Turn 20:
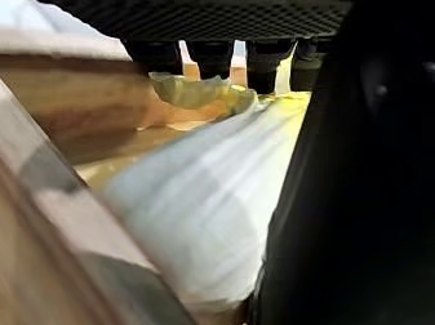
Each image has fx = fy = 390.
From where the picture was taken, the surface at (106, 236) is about 3.7 inches away.
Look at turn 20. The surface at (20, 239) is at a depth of 3.8 inches.
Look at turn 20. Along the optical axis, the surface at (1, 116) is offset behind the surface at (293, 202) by 1.9 inches.
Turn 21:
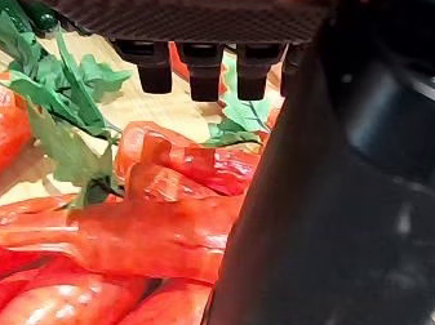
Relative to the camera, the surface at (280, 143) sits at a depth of 2.5 inches.
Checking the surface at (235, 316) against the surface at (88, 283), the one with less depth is the surface at (235, 316).
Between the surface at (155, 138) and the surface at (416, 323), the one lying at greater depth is the surface at (155, 138).
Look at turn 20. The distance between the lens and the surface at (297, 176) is 2.2 inches.
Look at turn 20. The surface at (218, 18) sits 2.9 inches from the camera.
